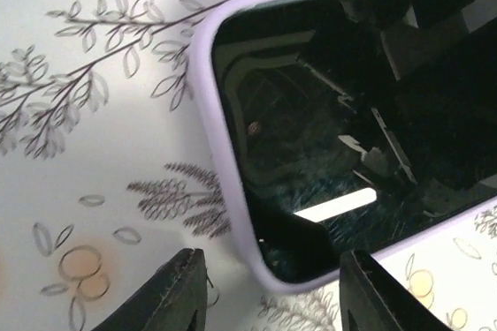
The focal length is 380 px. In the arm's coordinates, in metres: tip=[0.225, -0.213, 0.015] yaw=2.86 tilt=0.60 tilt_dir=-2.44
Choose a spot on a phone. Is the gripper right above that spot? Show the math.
Phone: at (421, 88)
Where the gripper would land: (273, 268)
Gap right in the image ~ 0.045 m
Gap up in the image ~ 0.046 m
Image right, in the arm's axes = (cos(yaw), sin(yaw)) = (cos(2.86), sin(2.86)) = (-0.961, 0.278)
Image up, in the arm's axes = (-sin(yaw), cos(yaw)) = (-0.278, -0.961)
Move = gap right * image right + gap up * image up = 0.045 * (-0.961, 0.278) + 0.046 * (-0.278, -0.961) = (-0.056, -0.032) m
New position = tip + move = (0.225, -0.213) + (-0.056, -0.032) = (0.169, -0.245) m
Distance to move = sqrt((-0.056)**2 + (-0.032)**2) = 0.064 m
Lined up (within 0.02 m)? 0.064 >= 0.02, so no
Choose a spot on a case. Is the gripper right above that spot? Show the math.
Case: at (208, 98)
Where the gripper would land: (273, 268)
Gap right in the image ~ -0.017 m
Gap up in the image ~ 0.042 m
Image right, in the arm's axes = (cos(yaw), sin(yaw)) = (cos(2.86), sin(2.86)) = (-0.961, 0.278)
Image up, in the arm's axes = (-sin(yaw), cos(yaw)) = (-0.278, -0.961)
Move = gap right * image right + gap up * image up = -0.017 * (-0.961, 0.278) + 0.042 * (-0.278, -0.961) = (0.005, -0.045) m
New position = tip + move = (0.225, -0.213) + (0.005, -0.045) = (0.230, -0.258) m
Distance to move = sqrt(0.005**2 + (-0.045)**2) = 0.045 m
Lined up (within 0.02 m)? 0.045 >= 0.02, so no
